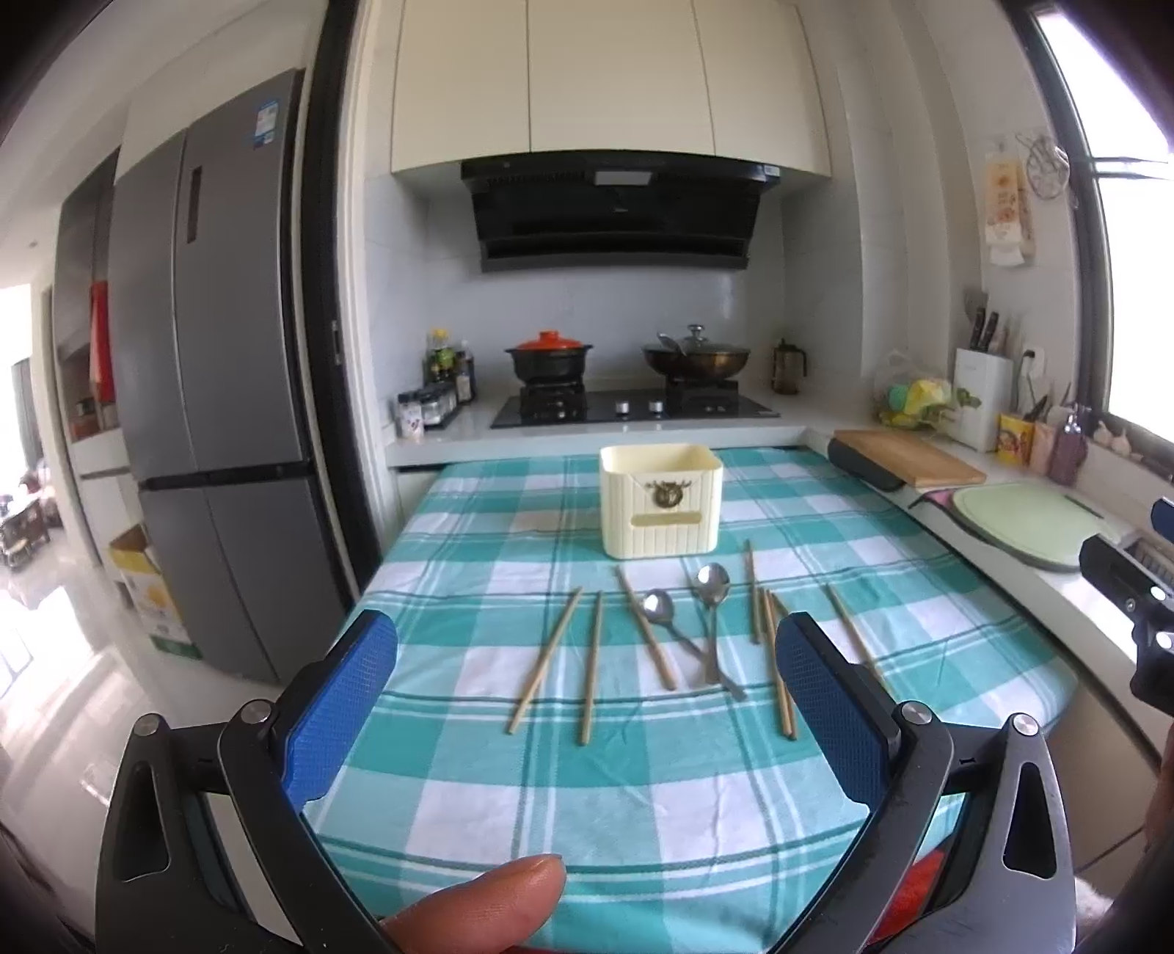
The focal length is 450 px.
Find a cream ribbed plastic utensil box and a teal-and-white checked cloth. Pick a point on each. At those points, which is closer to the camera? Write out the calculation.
Cream ribbed plastic utensil box: at (658, 492), depth ~ 57.9 cm
Teal-and-white checked cloth: at (695, 829), depth ~ 24.5 cm
Depths: 24.5 < 57.9
Closer to the camera: teal-and-white checked cloth
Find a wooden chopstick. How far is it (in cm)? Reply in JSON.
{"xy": [552, 643], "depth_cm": 45.4}
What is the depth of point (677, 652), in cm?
43.8
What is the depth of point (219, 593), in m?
1.075
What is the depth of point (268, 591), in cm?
106.8
